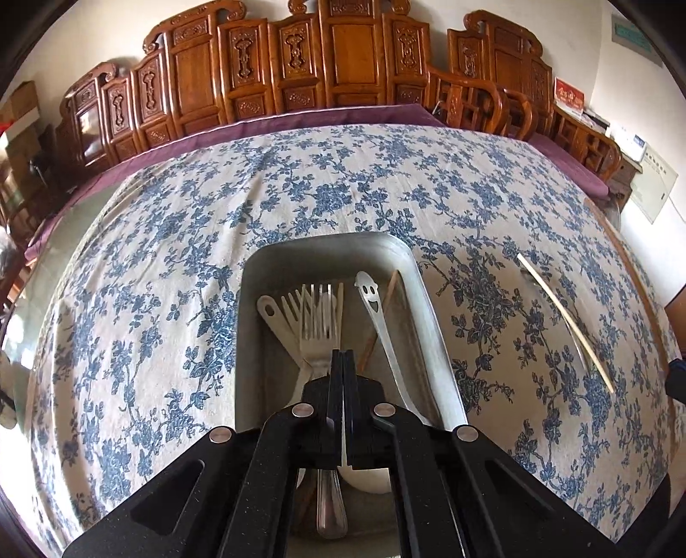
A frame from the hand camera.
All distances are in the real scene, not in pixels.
how far the spot at pixel [154, 183] from the spot at pixel [154, 262]
A rough figure will do.
about 0.26 m
Estimate depth: the spot at pixel [305, 241]. A rough figure will do.
about 0.20 m
Work out how far the spot at pixel [458, 269] is from the spot at pixel [305, 241]. A rough figure will do.
about 0.15 m
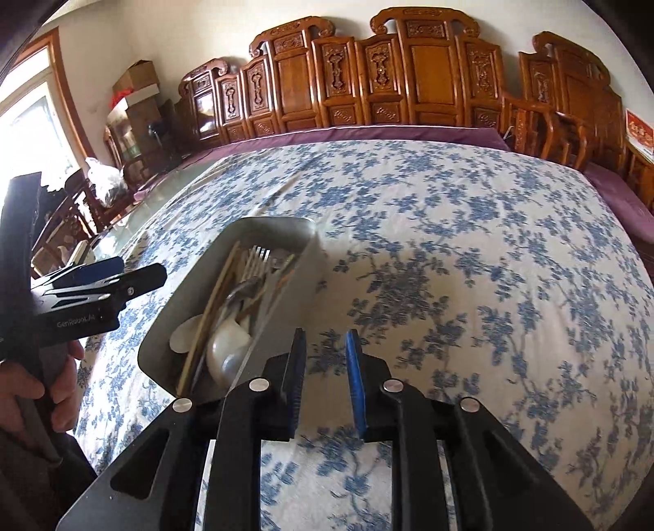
how far the spot at pixel [283, 76] from the spot at pixel [326, 106]
A rough figure will do.
about 0.32 m
Estimate depth: the spot at pixel [134, 335]. A rough figure will do.
about 0.27 m
Work out how far the spot at pixel [445, 143] is from the spot at pixel [406, 91]. A rough figure will do.
about 0.68 m
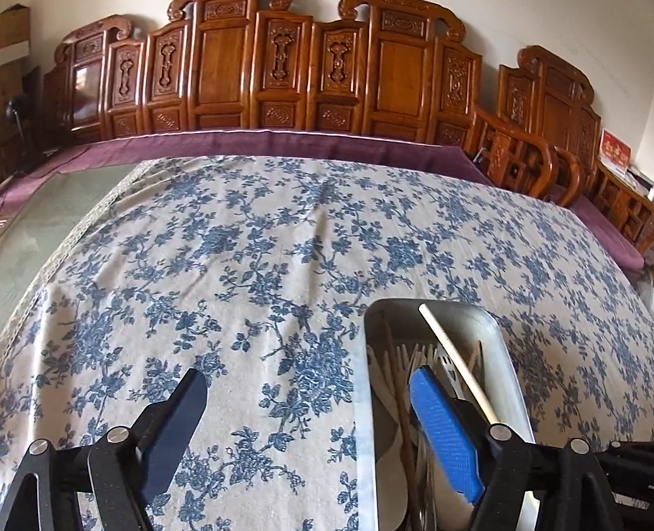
how far the spot at pixel [209, 253] from the spot at pixel [556, 166]
A rough figure will do.
about 0.86 m
Estimate depth: the spot at pixel [141, 377]. A rough figure will do.
about 0.21 m
Work out how far the spot at pixel [515, 90] is from the spot at pixel [559, 179]. A rough figure will do.
about 0.56 m
